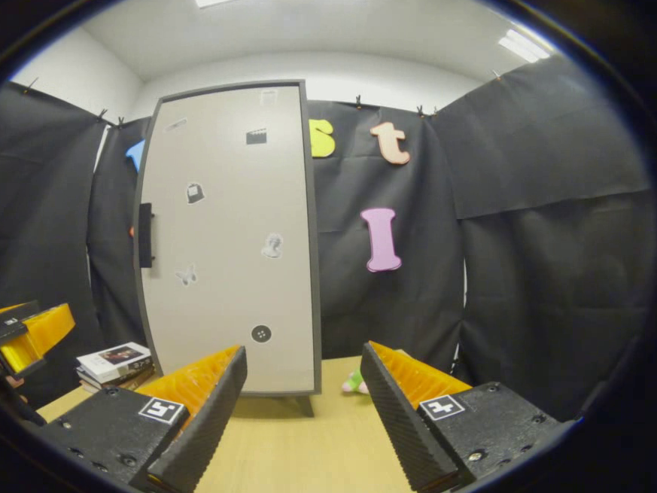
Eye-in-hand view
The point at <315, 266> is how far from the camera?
The point at <315, 266> sits about 461 mm away.
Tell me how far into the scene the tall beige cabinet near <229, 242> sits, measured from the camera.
440 mm from the camera.
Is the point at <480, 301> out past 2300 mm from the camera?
no
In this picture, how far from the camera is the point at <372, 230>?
Somewhere near 1046 mm.
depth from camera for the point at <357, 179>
Close to 1060 mm.
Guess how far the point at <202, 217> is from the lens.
I'd estimate 432 mm.
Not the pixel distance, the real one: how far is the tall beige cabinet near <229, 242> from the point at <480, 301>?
The distance is about 1132 mm.
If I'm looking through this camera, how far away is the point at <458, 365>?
Depth: 1078 mm.
